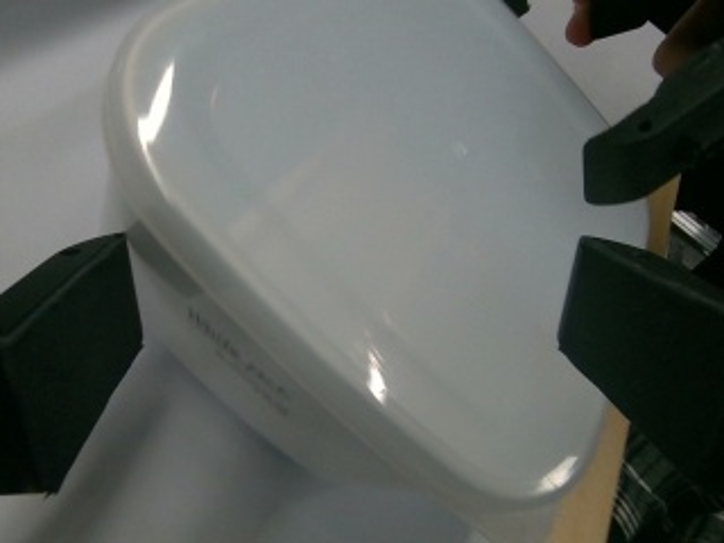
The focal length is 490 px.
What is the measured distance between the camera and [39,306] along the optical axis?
0.06 meters

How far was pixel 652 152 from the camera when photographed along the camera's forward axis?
4.46 inches

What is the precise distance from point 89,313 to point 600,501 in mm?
183

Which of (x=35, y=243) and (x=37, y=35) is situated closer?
(x=35, y=243)

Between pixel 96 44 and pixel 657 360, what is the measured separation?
190mm

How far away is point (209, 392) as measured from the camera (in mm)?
130

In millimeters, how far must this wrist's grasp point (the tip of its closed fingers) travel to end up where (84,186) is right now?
87

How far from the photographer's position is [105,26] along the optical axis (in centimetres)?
17.1

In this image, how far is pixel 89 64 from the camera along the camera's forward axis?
0.16 m

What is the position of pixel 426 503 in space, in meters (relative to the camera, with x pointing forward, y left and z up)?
(0.143, -0.018, -0.067)

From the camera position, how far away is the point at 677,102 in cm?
11.2

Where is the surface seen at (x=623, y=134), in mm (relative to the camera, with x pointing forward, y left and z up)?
(113, -57, 30)

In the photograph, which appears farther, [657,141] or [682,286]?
[657,141]

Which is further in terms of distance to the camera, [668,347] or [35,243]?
[35,243]

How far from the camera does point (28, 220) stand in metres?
0.13

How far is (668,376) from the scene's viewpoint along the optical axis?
7.8 centimetres

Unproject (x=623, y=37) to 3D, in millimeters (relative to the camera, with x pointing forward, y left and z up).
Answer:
(372, -188, 170)

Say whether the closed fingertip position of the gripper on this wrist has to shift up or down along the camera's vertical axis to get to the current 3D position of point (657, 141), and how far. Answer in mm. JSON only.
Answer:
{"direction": "up", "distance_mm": 24}

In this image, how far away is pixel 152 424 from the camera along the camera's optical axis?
0.395 ft

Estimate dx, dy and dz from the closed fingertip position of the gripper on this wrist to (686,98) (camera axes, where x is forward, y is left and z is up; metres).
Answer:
(0.003, -0.074, 0.032)

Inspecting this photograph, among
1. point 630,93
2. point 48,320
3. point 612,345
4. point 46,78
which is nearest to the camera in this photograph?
point 48,320

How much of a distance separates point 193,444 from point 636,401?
9.9cm

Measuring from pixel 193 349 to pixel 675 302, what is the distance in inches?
3.88

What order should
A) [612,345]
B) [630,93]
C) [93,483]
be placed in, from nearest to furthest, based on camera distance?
1. [612,345]
2. [93,483]
3. [630,93]

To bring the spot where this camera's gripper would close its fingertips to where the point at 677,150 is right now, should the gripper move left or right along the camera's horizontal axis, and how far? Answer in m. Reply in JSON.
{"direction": "right", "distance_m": 0.077}

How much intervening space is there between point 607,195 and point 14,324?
0.12 meters

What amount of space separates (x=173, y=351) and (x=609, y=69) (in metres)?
0.34
